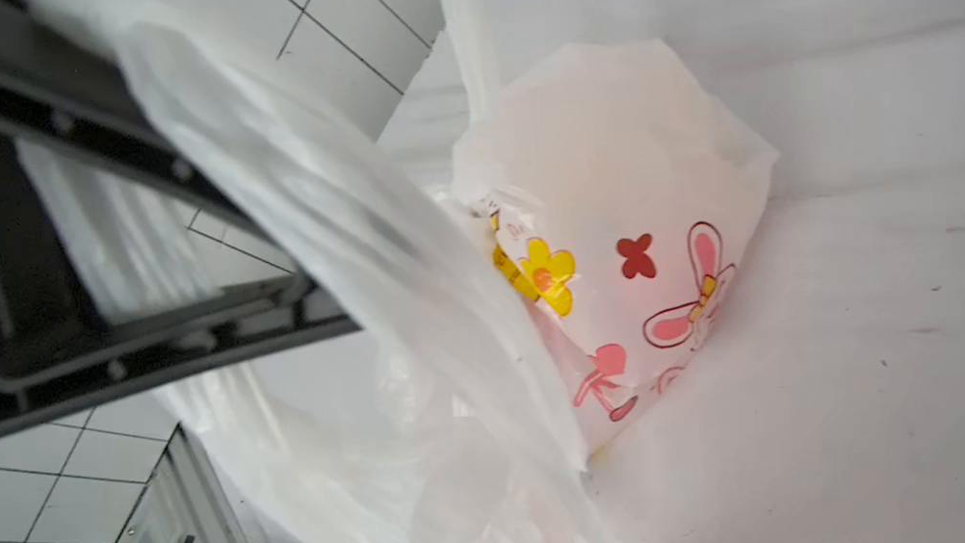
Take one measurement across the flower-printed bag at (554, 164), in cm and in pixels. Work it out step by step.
Physical span ≈ 13.9 cm
Edges: (470, 210), (699, 87)
Apparent span = √((699 - 470)² + (210 - 87)²) = 260 px
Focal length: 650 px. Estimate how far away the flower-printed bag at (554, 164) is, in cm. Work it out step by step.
Depth = focal length × physical span / apparent span = 650 × 13.9 / 260 = 34.8 cm
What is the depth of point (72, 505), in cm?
69.1
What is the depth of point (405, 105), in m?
0.655
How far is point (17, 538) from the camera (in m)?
0.672
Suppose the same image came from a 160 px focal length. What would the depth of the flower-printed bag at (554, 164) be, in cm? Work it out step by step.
Depth = focal length × physical span / apparent span = 160 × 13.9 / 260 = 8.6 cm
